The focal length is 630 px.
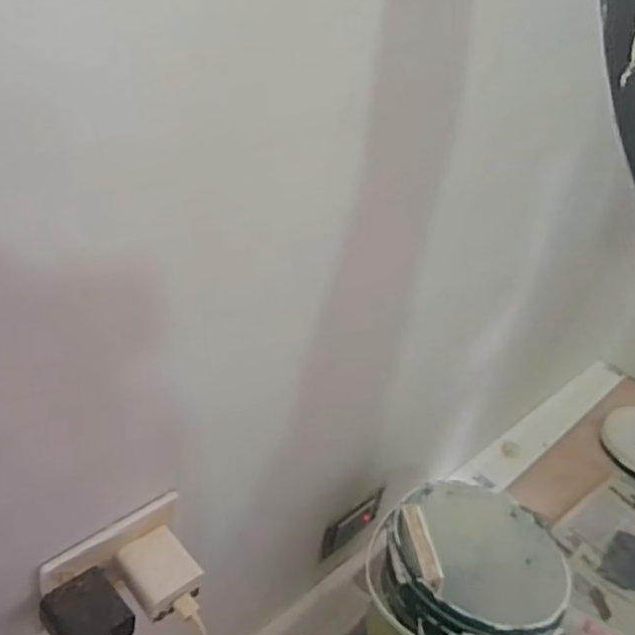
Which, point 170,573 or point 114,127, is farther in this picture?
point 170,573

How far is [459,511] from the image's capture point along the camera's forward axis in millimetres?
829

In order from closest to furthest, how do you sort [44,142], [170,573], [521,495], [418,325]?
[44,142] < [170,573] < [418,325] < [521,495]

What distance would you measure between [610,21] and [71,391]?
1.094ft

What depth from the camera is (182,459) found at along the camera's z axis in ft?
1.669

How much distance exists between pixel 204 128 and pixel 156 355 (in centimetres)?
15.3

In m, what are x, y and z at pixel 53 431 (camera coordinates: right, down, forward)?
(-0.167, 0.071, 0.380)

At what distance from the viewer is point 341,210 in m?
0.494

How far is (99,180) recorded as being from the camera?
1.114 ft

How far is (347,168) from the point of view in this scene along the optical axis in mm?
477

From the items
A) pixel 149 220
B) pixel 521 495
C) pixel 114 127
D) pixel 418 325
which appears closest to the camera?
pixel 114 127

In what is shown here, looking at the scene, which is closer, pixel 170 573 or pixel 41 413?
pixel 41 413

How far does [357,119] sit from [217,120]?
12.0 centimetres

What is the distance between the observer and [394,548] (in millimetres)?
684

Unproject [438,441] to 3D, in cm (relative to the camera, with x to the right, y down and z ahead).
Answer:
(16.7, 17.5, 97.3)

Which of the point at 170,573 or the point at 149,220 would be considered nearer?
the point at 149,220

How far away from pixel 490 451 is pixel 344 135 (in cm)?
86.0

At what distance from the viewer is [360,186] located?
497 mm

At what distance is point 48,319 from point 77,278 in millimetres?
29

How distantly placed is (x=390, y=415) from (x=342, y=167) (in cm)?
37.6

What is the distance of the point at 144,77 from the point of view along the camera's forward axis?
1.124 feet

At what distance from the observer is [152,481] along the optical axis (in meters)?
0.493

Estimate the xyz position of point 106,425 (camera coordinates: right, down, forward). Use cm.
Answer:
(-14.5, 7.3, 41.8)
